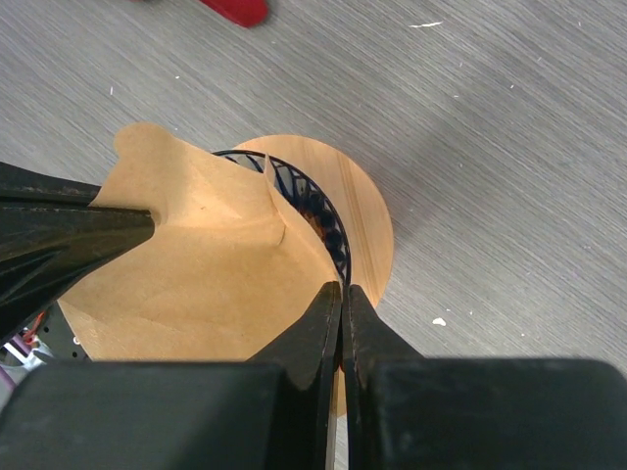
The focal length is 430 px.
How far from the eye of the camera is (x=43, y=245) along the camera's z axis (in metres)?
0.12

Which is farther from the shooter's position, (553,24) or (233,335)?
(553,24)

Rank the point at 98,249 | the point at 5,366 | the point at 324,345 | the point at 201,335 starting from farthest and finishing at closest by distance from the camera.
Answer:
the point at 5,366, the point at 201,335, the point at 98,249, the point at 324,345

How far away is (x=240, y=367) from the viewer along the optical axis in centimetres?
3.5

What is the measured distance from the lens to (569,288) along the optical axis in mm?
319

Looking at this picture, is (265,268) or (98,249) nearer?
(98,249)

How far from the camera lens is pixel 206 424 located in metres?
0.03

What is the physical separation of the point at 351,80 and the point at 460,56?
0.09 metres

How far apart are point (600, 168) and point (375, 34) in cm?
20.4

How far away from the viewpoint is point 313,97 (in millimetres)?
359

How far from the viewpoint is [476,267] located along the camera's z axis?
33.8 centimetres

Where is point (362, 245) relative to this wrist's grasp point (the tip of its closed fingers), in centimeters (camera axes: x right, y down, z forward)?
(1.7, -1.5, 7.1)

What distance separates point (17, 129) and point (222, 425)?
518 millimetres

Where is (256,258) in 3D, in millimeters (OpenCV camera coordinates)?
(-23, 10, 175)

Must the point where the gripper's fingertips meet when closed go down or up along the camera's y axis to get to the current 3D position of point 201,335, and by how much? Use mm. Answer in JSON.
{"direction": "down", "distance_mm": 21}

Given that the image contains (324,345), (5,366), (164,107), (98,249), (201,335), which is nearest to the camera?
(324,345)

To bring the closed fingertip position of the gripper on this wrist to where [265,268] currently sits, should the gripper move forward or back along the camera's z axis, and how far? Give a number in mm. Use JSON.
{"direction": "forward", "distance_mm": 28}

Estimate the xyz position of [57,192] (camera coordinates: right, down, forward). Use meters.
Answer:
(-0.076, -0.013, 0.132)

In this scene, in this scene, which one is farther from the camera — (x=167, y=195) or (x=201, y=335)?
(x=201, y=335)

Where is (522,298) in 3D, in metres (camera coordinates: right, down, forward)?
(0.170, 0.051, 0.330)

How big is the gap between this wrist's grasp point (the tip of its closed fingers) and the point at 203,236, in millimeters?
58

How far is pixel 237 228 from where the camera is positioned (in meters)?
0.16

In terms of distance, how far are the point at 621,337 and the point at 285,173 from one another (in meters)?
0.31

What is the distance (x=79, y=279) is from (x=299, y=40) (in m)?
0.28

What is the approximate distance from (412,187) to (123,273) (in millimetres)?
241

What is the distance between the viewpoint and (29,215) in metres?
0.12

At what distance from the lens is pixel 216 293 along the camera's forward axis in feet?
0.58
